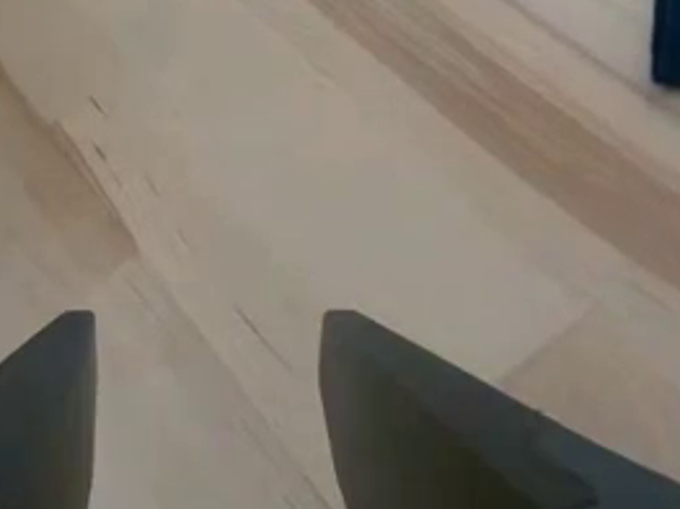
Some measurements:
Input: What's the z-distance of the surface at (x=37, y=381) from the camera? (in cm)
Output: Roughly 7.8 cm.
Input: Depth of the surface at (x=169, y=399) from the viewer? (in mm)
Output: Roughly 258 mm.
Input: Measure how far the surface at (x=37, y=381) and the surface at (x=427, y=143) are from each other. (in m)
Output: Roughly 0.229 m.
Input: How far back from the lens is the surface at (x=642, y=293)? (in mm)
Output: Roughly 266 mm.
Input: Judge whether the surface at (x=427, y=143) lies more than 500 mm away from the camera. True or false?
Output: False.
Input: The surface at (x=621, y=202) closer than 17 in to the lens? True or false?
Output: True.
